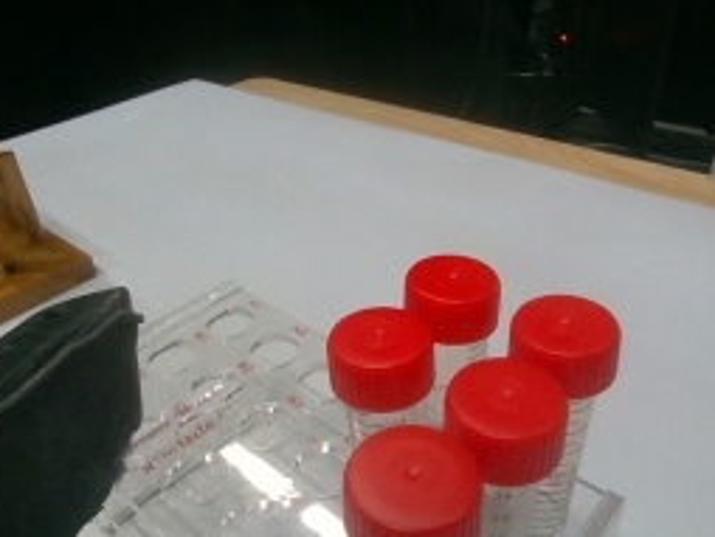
[request] the bright red screw cap at 567,335, width
[reply] Probably around 2.1 centimetres.
[request] Please tell me the depth of the bright red screw cap at 567,335 as seen from the camera.
[reply] I'd say 11.6 centimetres.
